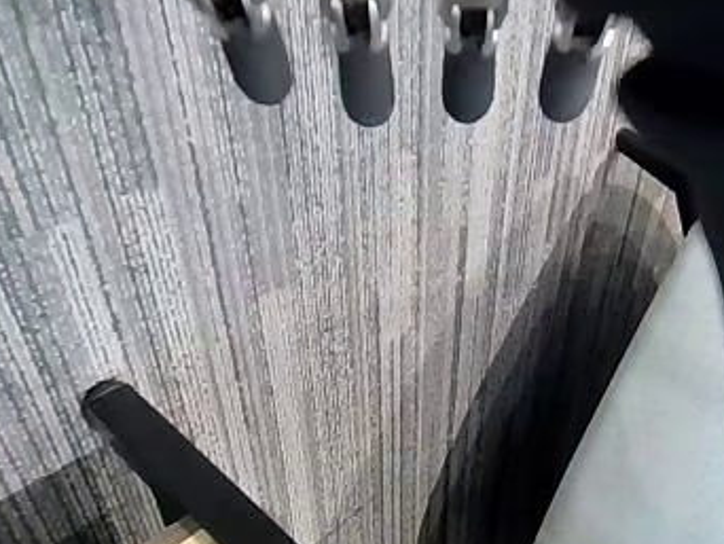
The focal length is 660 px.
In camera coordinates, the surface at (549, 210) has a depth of 69 cm.
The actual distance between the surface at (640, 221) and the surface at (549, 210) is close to 24 cm.
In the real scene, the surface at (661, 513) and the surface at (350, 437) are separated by 28 cm, point to point.
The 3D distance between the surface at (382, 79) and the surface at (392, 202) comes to 35 cm.
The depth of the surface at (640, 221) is 85 cm.
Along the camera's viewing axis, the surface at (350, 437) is 59 cm out.
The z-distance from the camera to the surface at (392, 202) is 52 cm.
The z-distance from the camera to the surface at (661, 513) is 53 cm.
